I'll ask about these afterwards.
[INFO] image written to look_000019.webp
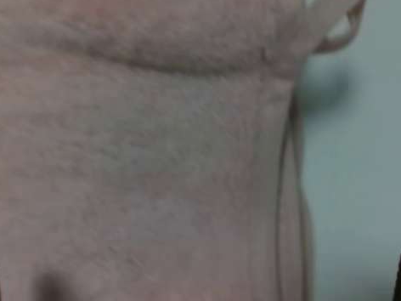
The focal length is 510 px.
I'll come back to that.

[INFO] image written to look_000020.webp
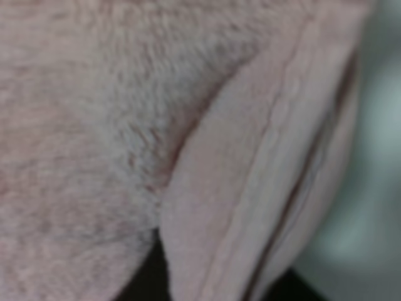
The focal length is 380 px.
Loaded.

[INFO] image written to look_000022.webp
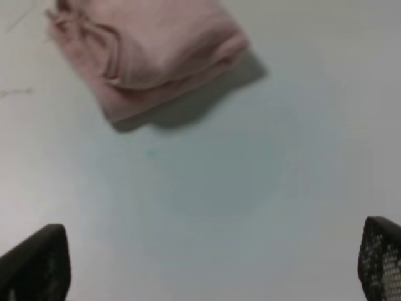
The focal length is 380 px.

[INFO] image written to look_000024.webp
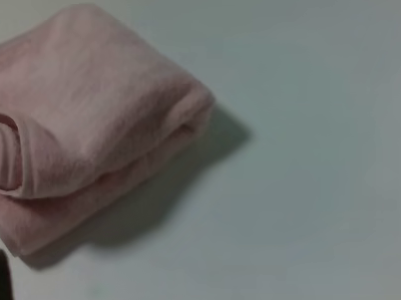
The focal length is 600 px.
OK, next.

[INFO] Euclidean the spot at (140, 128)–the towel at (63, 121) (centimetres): 5.5
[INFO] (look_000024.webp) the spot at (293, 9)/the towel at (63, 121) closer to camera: towel at (63, 121)
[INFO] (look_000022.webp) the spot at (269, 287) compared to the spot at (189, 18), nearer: spot at (269, 287)
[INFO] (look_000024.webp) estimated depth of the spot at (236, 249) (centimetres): 41.3
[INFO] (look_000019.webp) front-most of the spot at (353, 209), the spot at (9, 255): spot at (9, 255)
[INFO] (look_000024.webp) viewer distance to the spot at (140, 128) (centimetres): 42.7
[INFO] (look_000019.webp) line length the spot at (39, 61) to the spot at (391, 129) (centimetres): 12.0
